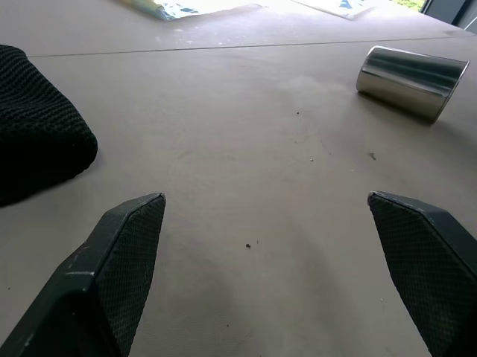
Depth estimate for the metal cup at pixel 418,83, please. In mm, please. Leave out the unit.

248

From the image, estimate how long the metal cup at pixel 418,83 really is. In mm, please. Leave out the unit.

77

